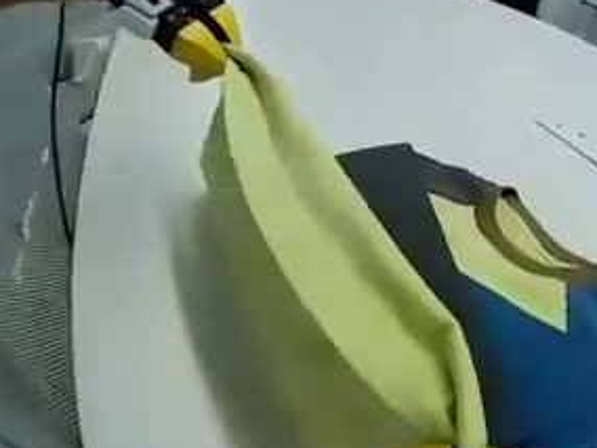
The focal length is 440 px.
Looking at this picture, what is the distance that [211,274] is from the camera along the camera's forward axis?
334mm

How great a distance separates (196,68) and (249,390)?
0.22 meters

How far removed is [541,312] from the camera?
0.905ft

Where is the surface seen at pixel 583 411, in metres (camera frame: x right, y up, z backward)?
(0.161, -0.114, -0.206)

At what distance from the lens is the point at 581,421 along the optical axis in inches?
7.92

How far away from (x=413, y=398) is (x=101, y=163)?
0.46 m

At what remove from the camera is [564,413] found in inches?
8.21

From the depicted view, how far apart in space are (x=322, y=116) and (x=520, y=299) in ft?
1.08

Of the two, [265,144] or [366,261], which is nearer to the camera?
[366,261]

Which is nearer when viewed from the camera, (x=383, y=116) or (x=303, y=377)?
(x=303, y=377)

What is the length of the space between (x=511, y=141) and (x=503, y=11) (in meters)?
0.91

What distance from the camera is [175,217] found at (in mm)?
389

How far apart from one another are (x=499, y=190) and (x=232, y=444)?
32.4 centimetres

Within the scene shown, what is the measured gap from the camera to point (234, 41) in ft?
0.99

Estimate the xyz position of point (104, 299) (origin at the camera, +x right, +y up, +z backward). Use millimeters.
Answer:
(-156, -54, -320)

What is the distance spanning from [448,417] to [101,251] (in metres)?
0.33

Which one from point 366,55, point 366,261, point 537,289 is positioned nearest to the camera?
point 366,261

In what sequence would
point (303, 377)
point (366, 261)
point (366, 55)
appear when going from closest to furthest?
point (366, 261) < point (303, 377) < point (366, 55)

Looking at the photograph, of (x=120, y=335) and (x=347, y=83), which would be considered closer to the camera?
(x=120, y=335)

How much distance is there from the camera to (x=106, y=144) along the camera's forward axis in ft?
1.66

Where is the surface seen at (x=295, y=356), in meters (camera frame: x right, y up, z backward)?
(-0.005, -0.082, -0.272)

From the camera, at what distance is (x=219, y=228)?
0.38 meters

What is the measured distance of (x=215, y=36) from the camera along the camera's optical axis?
301mm
